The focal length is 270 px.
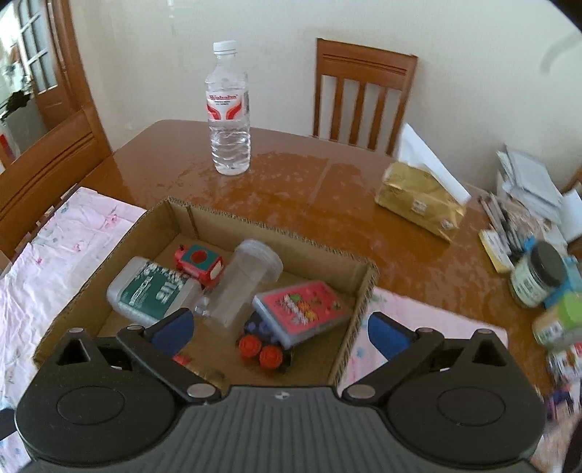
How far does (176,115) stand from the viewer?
4.484 feet

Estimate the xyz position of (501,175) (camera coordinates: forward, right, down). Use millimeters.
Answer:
(792, 887, -296)

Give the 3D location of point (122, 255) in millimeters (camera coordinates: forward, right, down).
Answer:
(260, -175, 7)

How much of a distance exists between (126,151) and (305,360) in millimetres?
573

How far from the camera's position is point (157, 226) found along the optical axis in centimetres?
30.1

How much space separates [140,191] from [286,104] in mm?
926

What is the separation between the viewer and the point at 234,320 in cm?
22.8

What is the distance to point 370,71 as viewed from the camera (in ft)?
2.67

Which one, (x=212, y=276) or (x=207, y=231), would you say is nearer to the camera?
(x=212, y=276)

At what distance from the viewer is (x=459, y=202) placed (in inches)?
11.29

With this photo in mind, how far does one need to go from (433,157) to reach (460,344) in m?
0.28

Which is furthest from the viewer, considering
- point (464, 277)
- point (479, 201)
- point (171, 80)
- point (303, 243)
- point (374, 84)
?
point (171, 80)

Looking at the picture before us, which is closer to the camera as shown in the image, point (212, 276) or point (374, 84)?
point (212, 276)

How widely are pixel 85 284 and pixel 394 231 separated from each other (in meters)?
0.39

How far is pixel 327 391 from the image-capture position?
0.06m

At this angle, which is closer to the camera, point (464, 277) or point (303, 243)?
point (303, 243)

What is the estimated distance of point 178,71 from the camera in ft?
3.69

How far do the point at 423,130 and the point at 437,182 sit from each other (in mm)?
839

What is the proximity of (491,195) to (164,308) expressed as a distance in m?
0.56

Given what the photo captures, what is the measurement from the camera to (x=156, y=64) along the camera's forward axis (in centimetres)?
111.8

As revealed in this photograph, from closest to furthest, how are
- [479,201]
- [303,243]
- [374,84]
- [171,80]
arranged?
[303,243] < [479,201] < [374,84] < [171,80]

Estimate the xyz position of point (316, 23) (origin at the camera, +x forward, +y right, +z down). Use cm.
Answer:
(77.1, 13.4, -87.8)

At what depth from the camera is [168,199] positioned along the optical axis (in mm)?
299
